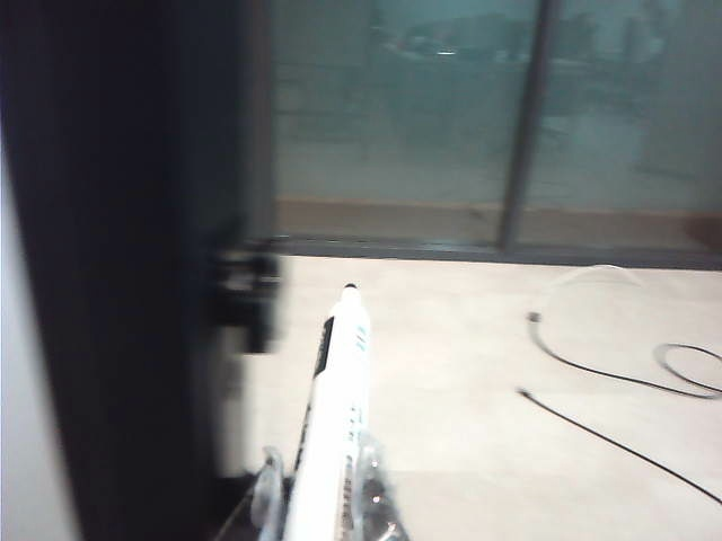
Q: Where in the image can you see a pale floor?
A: (x=450, y=372)
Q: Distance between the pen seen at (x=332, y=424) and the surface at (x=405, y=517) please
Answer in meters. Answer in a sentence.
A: The surface at (x=405, y=517) lies at a distance from the pen seen at (x=332, y=424) of about 1.11 metres.
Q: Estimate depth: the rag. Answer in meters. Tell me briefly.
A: I can't tell, because I don't see any rag.
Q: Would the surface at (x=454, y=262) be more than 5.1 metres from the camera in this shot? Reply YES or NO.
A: NO
